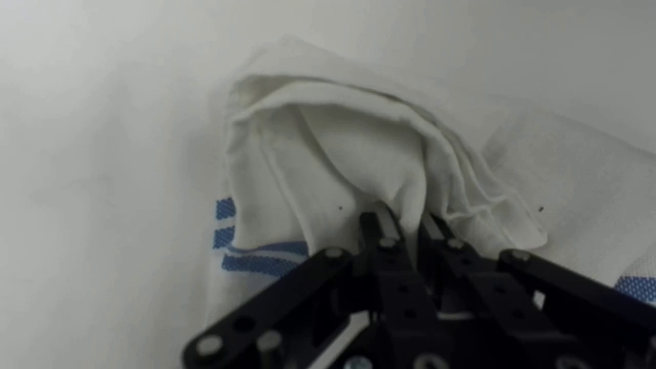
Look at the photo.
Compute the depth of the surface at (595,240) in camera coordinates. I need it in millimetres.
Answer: 160 millimetres
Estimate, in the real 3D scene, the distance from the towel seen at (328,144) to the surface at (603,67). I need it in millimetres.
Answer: 124 millimetres
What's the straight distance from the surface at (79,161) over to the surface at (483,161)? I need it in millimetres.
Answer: 192 millimetres
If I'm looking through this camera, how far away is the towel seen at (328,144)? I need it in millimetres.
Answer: 165 millimetres
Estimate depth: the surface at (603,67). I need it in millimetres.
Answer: 163 millimetres
